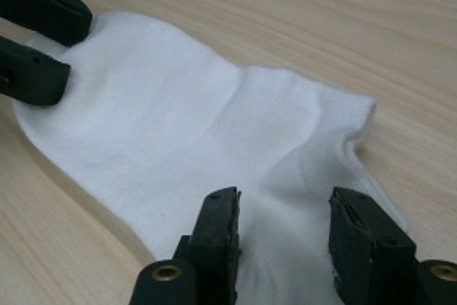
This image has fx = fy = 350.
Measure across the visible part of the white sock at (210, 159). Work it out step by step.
Real span ≈ 8.2 cm
Opposite edges: (134, 231), (298, 77)
Span in the image = √((298 - 134)² + (231 - 77)²) = 225 px
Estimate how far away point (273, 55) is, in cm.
16.3
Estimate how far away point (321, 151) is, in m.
0.109
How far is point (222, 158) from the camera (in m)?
0.127
